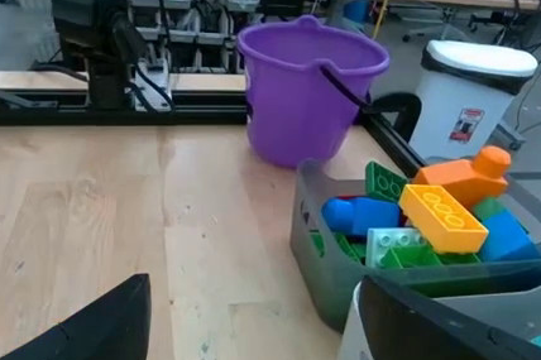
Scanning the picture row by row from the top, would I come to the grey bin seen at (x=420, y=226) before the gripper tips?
yes
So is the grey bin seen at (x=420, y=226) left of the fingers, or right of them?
right
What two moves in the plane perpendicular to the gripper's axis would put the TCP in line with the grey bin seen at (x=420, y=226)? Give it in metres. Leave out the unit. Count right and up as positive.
[0.138, -0.054]
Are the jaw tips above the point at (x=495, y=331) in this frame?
yes
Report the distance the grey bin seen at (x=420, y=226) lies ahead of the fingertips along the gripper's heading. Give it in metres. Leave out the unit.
0.188
